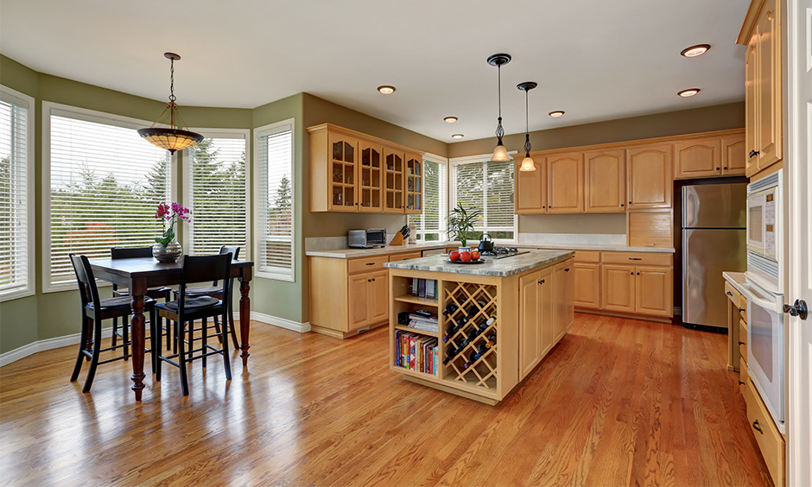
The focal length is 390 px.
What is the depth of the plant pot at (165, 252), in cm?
316.9
